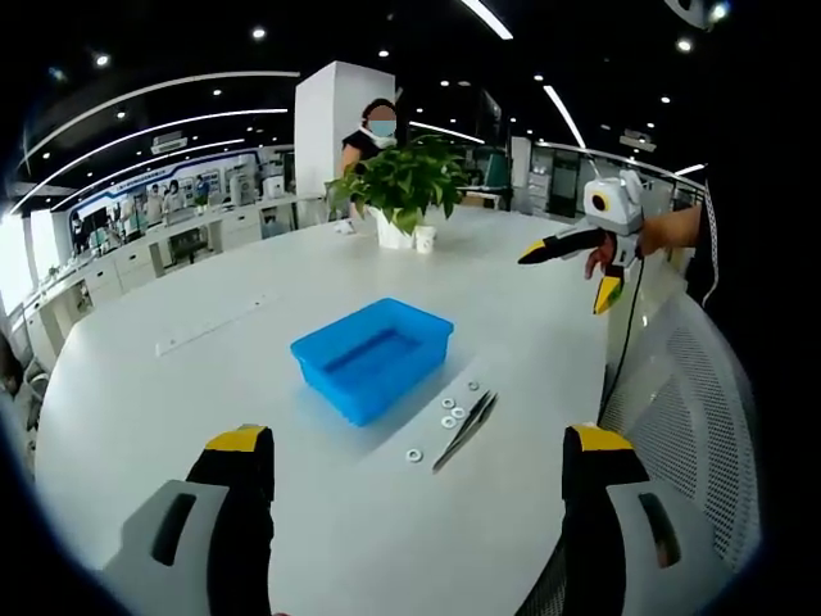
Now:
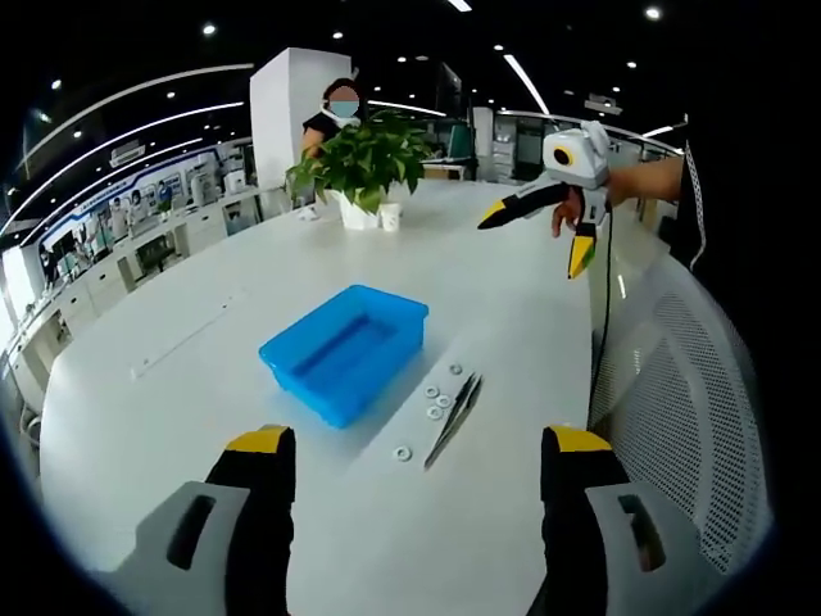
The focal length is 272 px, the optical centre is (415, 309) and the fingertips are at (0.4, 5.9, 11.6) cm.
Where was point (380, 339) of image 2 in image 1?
[404, 350]
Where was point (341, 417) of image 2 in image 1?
[361, 416]
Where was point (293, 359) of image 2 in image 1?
[323, 358]
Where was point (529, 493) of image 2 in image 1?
[531, 503]
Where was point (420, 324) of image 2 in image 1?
[444, 340]
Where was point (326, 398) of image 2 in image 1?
[349, 396]
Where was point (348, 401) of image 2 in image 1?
[369, 401]
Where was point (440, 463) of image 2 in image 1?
[449, 468]
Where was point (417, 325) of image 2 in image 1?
[441, 341]
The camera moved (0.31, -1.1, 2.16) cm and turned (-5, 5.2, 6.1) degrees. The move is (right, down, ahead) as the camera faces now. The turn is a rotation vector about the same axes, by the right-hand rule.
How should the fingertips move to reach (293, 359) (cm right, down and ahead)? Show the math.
In image 1: (323, 358)
Lens distortion: too large to triangulate
Depth by eye ≈ 29.3 cm
Right of the camera ≈ -14.5 cm
Down from the camera ≈ 6.0 cm
From the fingertips = (right, down, depth) - fingertips = (-14.5, 6.0, 29.3) - (0.4, 5.9, 11.6) = (-14.9, 0.1, 17.7) cm
Would closing now pinch that exact spot? no
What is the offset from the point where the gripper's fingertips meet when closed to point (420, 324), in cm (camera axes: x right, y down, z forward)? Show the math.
In image 1: (444, 340)
Lens distortion: too large to triangulate
Depth by eye ≈ 30.9 cm
Right of the camera = (x - centre x) · depth / focal length = (420 - 415) · 30.9 / 272 = 0.6 cm
Down from the camera = (y - centre y) · depth / focal length = (324 - 309) · 30.9 / 272 = 1.7 cm
From the fingertips = (right, down, depth) - fingertips = (0.6, 1.7, 30.9) - (0.4, 5.9, 11.6) = (0.2, -4.2, 19.3) cm
Would closing now pinch that exact spot? no
